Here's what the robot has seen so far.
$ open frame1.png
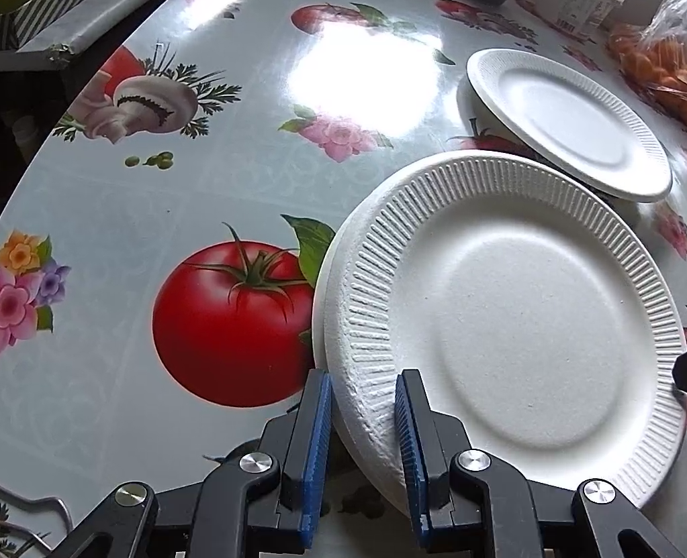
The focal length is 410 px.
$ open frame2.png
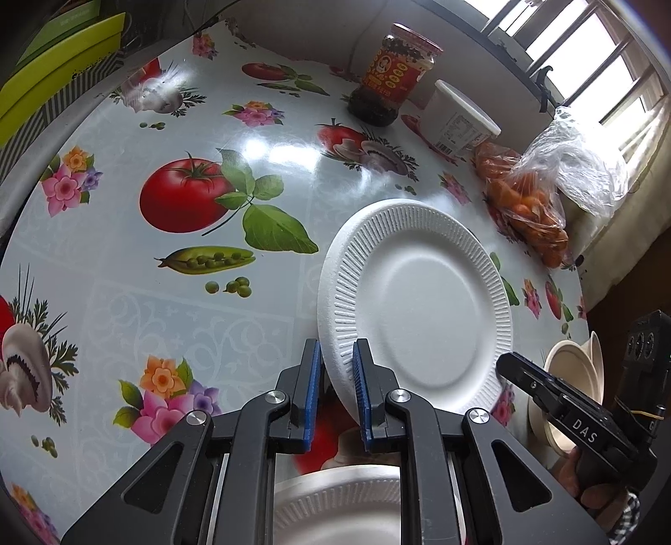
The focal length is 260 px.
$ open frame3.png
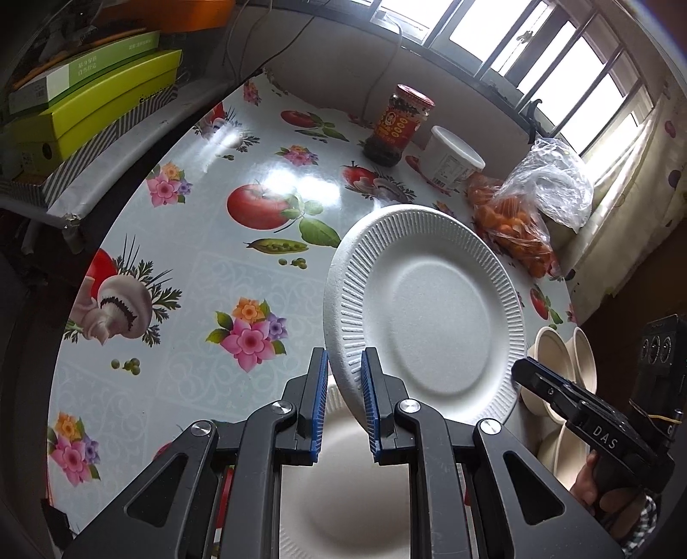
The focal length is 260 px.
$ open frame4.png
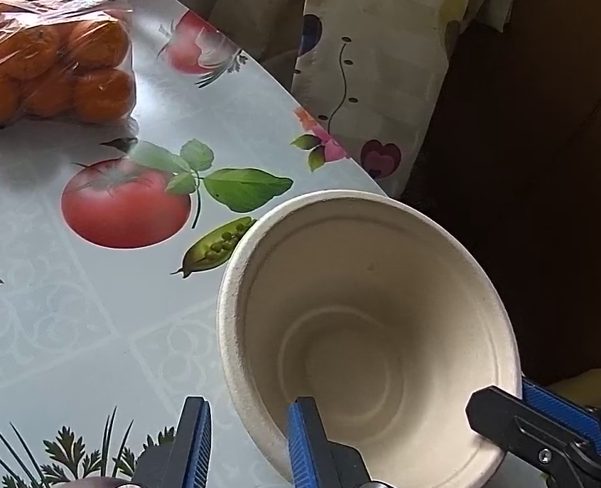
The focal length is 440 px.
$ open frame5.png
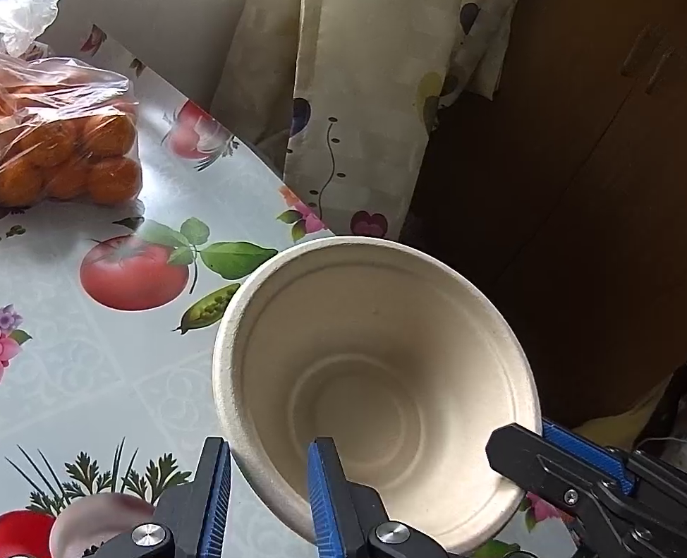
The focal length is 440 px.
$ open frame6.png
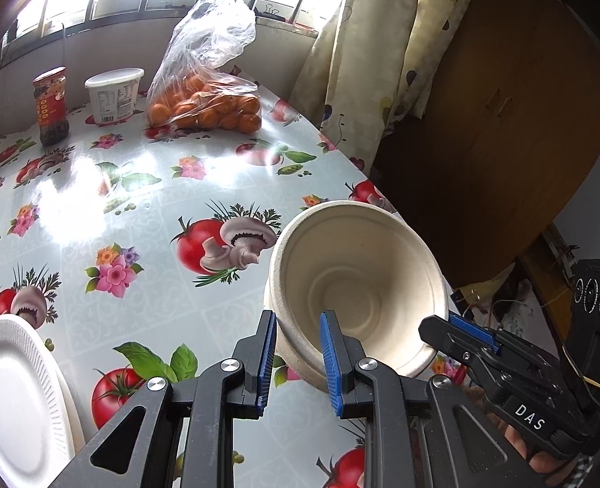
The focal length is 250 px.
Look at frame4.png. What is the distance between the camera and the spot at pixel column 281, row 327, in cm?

17.8 cm

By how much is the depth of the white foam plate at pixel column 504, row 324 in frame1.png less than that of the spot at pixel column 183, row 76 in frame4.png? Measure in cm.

14.4 cm

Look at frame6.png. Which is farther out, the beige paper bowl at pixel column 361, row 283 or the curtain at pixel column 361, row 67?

The curtain

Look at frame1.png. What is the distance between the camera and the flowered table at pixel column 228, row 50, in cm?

23.7 cm

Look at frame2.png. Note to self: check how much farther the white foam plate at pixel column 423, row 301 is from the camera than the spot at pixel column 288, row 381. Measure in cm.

8.1 cm

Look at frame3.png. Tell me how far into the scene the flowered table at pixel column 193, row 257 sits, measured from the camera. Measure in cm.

19.6 cm

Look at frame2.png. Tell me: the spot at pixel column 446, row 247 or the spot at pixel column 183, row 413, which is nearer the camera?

The spot at pixel column 183, row 413

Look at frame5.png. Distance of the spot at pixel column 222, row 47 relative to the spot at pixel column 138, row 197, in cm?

40.1 cm

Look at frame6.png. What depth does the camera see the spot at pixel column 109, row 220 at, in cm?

19.6 cm

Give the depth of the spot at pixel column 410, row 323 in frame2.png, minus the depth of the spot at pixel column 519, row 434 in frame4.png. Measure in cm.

2.6 cm

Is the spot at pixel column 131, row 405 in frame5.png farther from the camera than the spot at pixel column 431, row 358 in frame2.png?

Yep

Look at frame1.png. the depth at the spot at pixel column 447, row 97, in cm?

24.6 cm

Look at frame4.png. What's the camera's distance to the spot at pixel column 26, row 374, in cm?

14.0 cm

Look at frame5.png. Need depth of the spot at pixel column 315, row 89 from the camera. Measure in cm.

42.0 cm

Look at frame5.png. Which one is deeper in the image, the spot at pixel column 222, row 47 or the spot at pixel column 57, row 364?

The spot at pixel column 222, row 47

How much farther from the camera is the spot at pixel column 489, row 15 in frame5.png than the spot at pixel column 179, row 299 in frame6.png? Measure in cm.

48.9 cm

